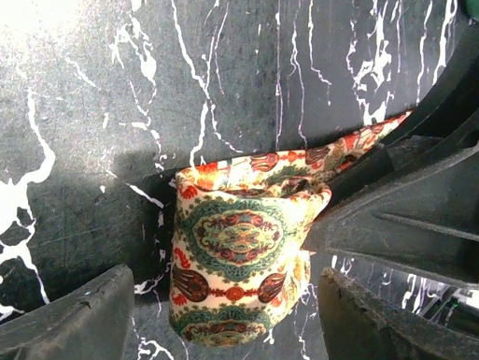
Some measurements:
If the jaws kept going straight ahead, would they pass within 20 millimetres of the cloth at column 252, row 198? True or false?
False.
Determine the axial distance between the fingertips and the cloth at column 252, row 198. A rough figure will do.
7 millimetres.
